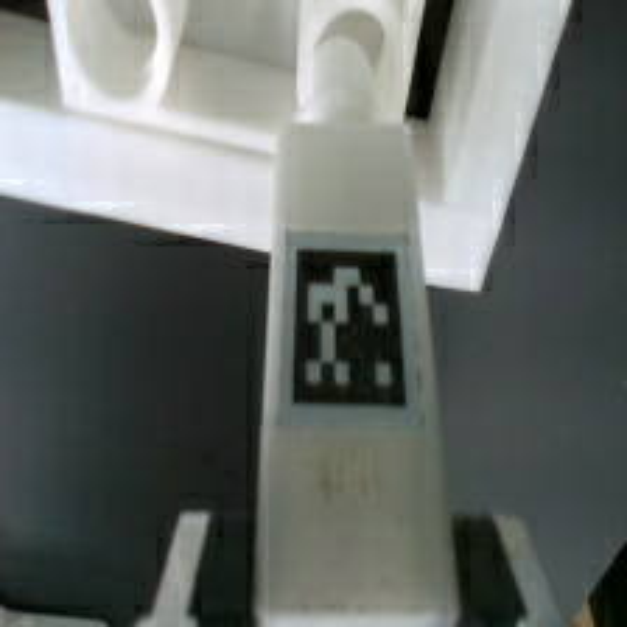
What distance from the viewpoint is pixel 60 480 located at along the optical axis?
25.0cm

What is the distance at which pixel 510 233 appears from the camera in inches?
7.35

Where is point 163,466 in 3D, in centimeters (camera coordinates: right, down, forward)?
(-8.6, 4.9, 24.6)

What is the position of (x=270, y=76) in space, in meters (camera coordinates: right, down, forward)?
(-0.017, -0.045, 0.153)

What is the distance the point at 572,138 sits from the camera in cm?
17.0

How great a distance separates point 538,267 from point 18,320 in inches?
9.22

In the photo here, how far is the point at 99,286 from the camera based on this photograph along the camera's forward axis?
19.6cm

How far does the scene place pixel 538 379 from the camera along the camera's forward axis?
0.726 ft

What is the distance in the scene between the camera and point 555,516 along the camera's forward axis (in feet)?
0.88

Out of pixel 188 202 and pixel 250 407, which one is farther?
pixel 250 407

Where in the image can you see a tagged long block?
[342, 309]

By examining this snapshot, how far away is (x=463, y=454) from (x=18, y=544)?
0.893 feet

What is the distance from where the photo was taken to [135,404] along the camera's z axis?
0.740ft

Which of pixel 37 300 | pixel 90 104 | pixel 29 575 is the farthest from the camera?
pixel 29 575

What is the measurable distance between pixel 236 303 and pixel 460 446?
129 mm

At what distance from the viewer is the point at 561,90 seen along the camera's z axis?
162mm

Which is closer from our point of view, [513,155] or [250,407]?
[513,155]

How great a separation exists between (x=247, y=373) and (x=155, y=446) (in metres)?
0.06
